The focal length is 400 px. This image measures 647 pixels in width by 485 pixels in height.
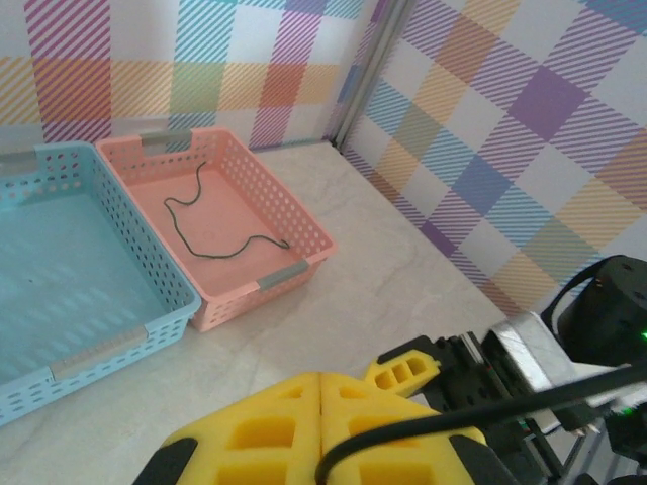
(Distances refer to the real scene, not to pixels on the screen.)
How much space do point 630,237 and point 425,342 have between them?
0.540 metres

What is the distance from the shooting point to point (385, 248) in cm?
71.7

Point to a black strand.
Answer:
(455, 419)

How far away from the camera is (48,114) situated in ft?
1.690

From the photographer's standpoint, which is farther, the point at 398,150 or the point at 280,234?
the point at 398,150

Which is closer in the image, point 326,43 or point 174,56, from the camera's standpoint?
point 174,56

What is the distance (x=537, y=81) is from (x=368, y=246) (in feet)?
1.263

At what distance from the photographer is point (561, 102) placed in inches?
24.56

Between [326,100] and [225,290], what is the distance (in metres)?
0.513

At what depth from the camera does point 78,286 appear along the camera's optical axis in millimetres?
459

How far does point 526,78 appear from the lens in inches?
25.61

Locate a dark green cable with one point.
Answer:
(212, 256)

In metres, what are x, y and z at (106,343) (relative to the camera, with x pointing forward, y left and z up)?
(0.347, 0.186, -0.088)

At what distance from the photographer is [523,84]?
657 mm

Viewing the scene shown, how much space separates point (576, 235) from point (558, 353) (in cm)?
56.4

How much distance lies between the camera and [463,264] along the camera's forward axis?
2.701 feet

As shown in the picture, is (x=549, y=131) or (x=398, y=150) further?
(x=398, y=150)

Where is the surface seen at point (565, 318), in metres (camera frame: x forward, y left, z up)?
(0.267, -0.168, -0.051)

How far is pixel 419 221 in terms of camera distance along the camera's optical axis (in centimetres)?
87.5
